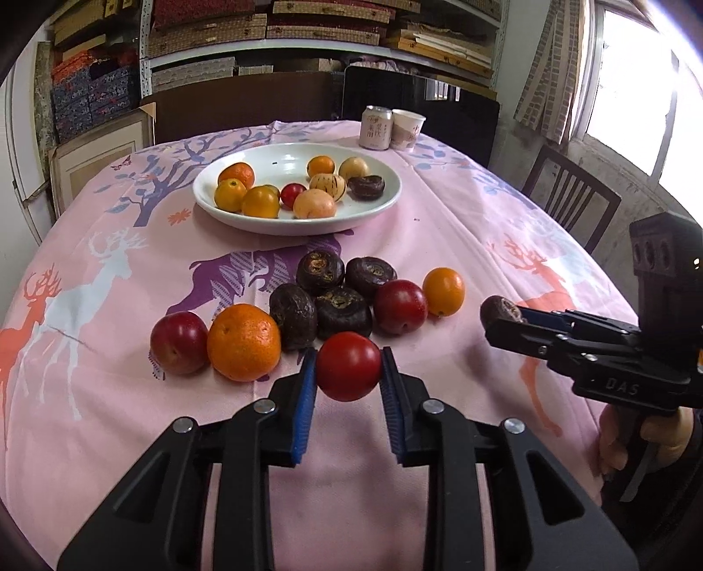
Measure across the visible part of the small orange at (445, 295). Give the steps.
Actual span ≈ 3.9 cm
Opposite edges: (438, 267), (451, 315)
Span in the image = √((451 - 438)² + (315 - 267)²) = 50 px
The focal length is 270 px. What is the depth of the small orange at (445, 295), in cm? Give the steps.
Distance from the camera = focal length × actual span / span in the image = 270 × 3.9 / 50 = 21.1 cm
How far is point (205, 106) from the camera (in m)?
0.849
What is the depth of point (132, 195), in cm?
30.8
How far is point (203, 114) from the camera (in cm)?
86.7
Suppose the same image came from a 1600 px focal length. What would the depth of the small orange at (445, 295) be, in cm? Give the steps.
Distance from the camera = focal length × actual span / span in the image = 1600 × 3.9 / 50 = 124.8 cm
